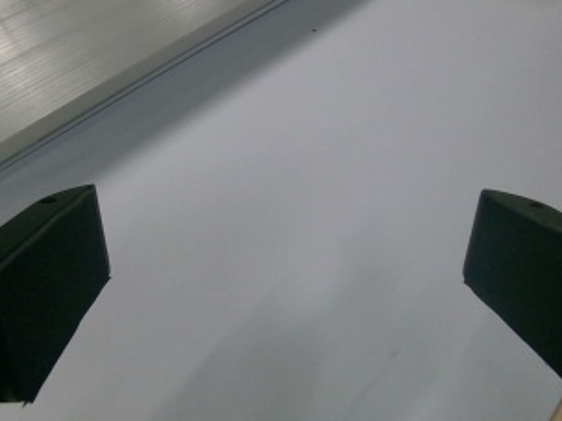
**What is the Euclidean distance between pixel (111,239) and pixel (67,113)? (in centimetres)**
8.2cm

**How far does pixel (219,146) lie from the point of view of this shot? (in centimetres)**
20.3cm

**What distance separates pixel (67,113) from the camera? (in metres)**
0.204m

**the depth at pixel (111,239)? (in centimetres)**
17.1cm

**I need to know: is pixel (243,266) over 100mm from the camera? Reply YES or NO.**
YES

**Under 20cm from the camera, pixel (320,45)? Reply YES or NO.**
NO

